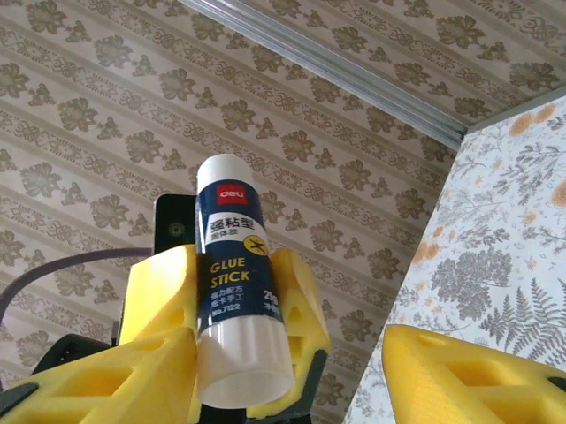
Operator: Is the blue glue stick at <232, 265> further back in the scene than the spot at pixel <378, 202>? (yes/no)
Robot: No.
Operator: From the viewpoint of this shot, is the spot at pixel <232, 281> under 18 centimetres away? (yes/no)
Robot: Yes.
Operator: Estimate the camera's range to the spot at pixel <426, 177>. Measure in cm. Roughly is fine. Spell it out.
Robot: Seventy-five centimetres.
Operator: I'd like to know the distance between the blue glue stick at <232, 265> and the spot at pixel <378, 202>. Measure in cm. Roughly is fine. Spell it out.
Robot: Sixty-seven centimetres.
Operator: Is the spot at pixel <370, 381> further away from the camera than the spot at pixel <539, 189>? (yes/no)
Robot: Yes.
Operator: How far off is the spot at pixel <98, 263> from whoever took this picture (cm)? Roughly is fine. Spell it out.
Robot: Sixty-five centimetres.
